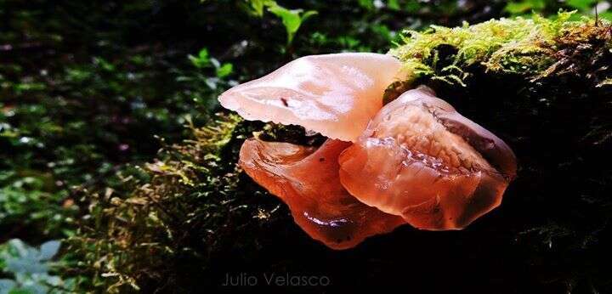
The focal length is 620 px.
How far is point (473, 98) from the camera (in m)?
0.192
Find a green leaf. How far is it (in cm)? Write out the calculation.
Location: (291, 19)
Edge pixels: (268, 8), (301, 23)
Span in pixels = √((301 - 268)² + (23 - 8)²) = 36 px
Physical span ≈ 1.8 cm
Distance from the camera = focal length · physical span / span in pixels = 620 · 1.8 / 36 = 31.0 cm
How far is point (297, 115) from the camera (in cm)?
17.2
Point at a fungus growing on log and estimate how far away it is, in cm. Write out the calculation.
Location: (380, 158)
Edge pixels: (222, 104), (505, 189)
Span in pixels = √((505 - 222)² + (189 - 104)²) = 295 px
Physical span ≈ 8.3 cm
Distance from the camera = focal length · physical span / span in pixels = 620 · 8.3 / 295 = 17.4 cm
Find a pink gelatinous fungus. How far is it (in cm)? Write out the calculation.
Location: (319, 93)
Edge pixels: (223, 105), (395, 78)
Span in pixels = √((395 - 223)² + (105 - 78)²) = 174 px
Physical span ≈ 5.1 cm
Distance from the camera = focal length · physical span / span in pixels = 620 · 5.1 / 174 = 18.2 cm
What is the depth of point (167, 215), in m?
0.233
